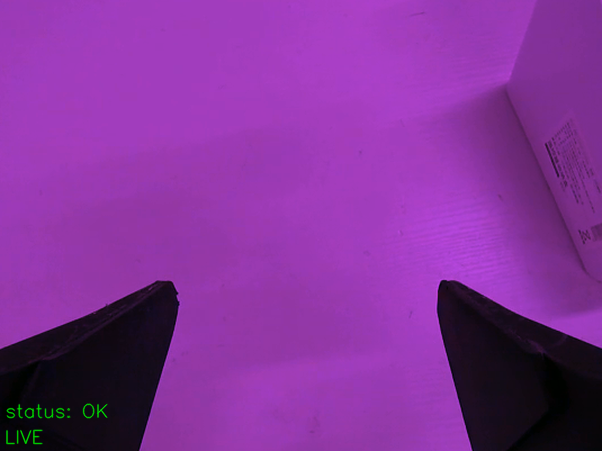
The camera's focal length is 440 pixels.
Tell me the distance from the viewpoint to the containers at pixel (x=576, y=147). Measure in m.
0.217m from the camera.
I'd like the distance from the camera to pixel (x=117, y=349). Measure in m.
Somewhere near 0.110m.
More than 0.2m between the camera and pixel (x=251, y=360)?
yes
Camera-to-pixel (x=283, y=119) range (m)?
Estimated at 0.311m.
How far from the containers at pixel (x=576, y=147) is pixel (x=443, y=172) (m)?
Close to 0.079m.
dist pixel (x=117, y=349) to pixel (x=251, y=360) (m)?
approx 0.167m
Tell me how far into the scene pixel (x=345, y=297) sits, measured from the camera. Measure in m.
0.268m from the camera.
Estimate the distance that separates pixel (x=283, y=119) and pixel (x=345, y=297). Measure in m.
0.132m
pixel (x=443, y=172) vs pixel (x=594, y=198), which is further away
I'd go with pixel (x=443, y=172).
